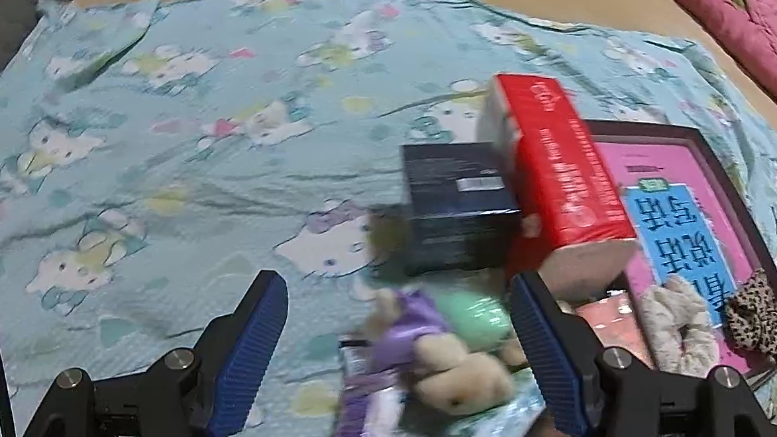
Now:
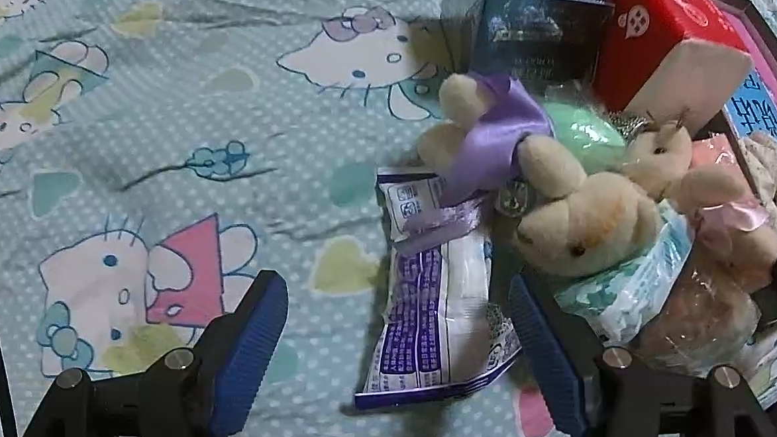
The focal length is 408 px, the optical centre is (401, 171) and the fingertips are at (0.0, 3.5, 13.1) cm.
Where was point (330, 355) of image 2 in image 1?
out of view
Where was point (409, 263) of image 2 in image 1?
[352, 402]
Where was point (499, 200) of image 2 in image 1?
[411, 368]
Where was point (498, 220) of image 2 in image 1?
[412, 378]
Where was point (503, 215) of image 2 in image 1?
[414, 375]
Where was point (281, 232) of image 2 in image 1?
[275, 376]
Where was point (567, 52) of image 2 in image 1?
[484, 244]
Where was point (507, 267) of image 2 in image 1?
[415, 406]
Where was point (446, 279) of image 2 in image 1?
[371, 414]
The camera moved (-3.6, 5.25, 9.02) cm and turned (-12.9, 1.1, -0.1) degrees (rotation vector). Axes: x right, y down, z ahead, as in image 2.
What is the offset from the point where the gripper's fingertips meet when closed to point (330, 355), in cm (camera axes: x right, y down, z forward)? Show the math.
Match in image 1: out of view, so can't triangulate
Estimated depth ≈ 14.3 cm
Right of the camera ≈ -2.7 cm
Down from the camera ≈ 7.0 cm
Offset = (right, down, depth) - fingertips = (-2.7, 7.0, 14.3) - (0.0, 3.5, 13.1) = (-2.7, 3.5, 1.2) cm
Between the fingers? no
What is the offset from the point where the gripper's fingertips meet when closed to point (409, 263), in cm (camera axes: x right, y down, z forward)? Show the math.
Match in image 1: (352, 402)
Lens distortion: too large to triangulate
Estimated depth ≈ 14.5 cm
Right of the camera = (x - centre x) * depth / focal length = (409 - 401) * 14.5 / 408 = 0.3 cm
Down from the camera = (y - centre y) * depth / focal length = (263 - 171) * 14.5 / 408 = 3.3 cm
Offset = (right, down, depth) - fingertips = (0.3, 3.3, 14.5) - (0.0, 3.5, 13.1) = (0.3, -0.2, 1.4) cm
Between the fingers? maybe
